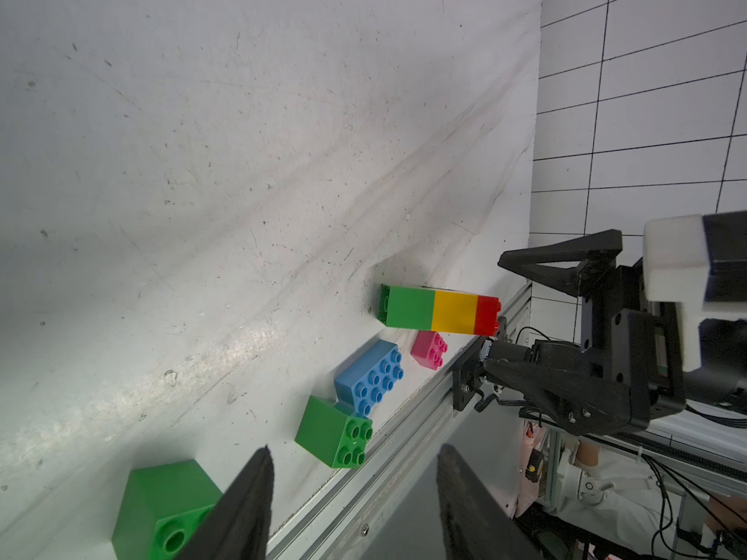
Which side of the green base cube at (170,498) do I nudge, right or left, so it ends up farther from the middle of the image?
right
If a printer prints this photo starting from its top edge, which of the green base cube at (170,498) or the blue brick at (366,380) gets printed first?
the blue brick
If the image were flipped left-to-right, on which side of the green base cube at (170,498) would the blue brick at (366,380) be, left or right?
left
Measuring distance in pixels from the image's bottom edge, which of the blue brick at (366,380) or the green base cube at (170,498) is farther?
the blue brick
